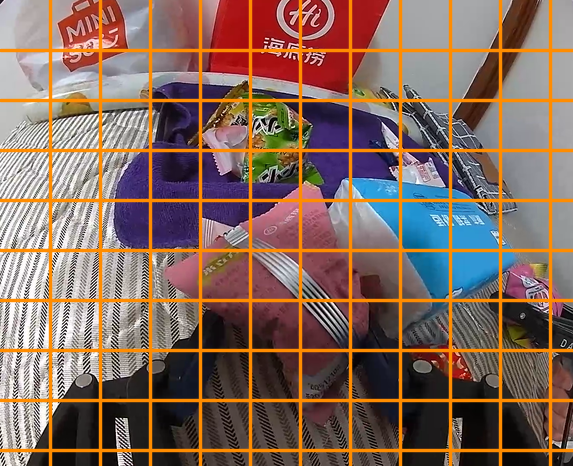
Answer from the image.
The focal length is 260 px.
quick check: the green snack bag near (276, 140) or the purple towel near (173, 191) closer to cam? the purple towel
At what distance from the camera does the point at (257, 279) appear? 0.092 meters
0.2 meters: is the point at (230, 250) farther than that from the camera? no
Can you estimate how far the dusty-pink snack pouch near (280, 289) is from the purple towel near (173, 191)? 0.080 meters
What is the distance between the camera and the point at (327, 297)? 0.087 meters
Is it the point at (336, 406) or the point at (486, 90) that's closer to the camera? the point at (336, 406)
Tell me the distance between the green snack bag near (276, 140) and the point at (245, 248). 0.093 meters
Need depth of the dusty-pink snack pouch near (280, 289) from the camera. 0.088 meters
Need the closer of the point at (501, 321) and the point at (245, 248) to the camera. the point at (245, 248)
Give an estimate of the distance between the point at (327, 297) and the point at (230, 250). 0.040 meters
